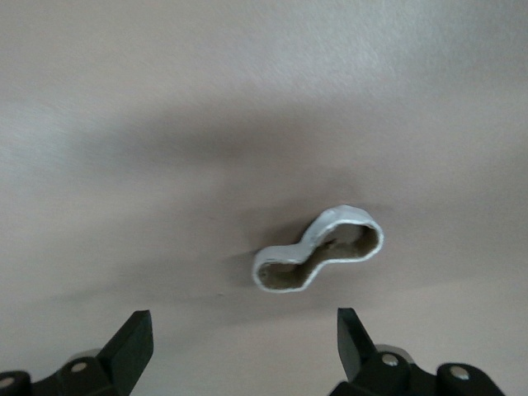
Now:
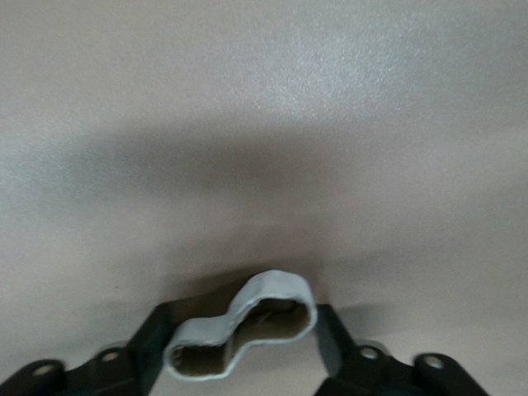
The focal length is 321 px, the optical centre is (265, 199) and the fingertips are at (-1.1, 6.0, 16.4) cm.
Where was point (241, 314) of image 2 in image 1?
[320, 237]
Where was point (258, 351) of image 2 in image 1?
[331, 269]
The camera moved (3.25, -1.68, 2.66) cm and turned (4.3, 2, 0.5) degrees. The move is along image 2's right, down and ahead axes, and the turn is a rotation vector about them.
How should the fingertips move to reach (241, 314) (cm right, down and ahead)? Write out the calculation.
Match in image 1: (320, 237)
Lens distortion: small
Without the rotation = (320, 237) rotated by (-4.3, -2, -0.5) degrees = (310, 261)
Shift in x = 310 − 241 = 69 px
Pixels from centre = 310 − 265 = 45 px
Depth = (focal length × move right − pixels from centre × move ahead) / shift = (321 × 3.25 − 45 × 2.66) / 69 = (1043.25 − 119.7) / 69 = 923.55 / 69 = 13.4 cm
Right of the camera = (x − centre x) × depth / focal length = (241 − 265) × 13.4 / 321 = -1.0 cm
Down from the camera = (y − centre y) × depth / focal length = (314 − 199) × 13.4 / 321 = 4.8 cm
From the fingertips = (right, down, depth) − fingertips = (-1.0, 4.8, 13.4) − (-1.1, 6.0, 16.4) = (0.1, -1.2, -3.0) cm
Is that point where the fingertips would close? maybe
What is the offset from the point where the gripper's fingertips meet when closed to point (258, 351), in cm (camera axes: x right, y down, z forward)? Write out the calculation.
Match in image 1: (331, 269)
Lens distortion: small
Without the rotation = (331, 269) rotated by (-4.3, -2, -0.5) degrees = (321, 294)
Shift in x = 321 − 258 = 63 px
Pixels from centre = 321 − 265 = 56 px
Depth = (focal length × move right − pixels from centre × move ahead) / shift = (321 × 3.25 − 56 × 2.66) / 63 = (1043.25 − 148.96) / 63 = 894.29 / 63 = 14.2 cm
Right of the camera = (x − centre x) × depth / focal length = (258 − 265) × 14.2 / 321 = -0.3 cm
Down from the camera = (y − centre y) × depth / focal length = (351 − 199) × 14.2 / 321 = 6.7 cm
From the fingertips = (right, down, depth) − fingertips = (-0.3, 6.7, 14.2) − (-1.1, 6.0, 16.4) = (0.8, 0.7, -2.2) cm
Is that point where the fingertips would close? yes
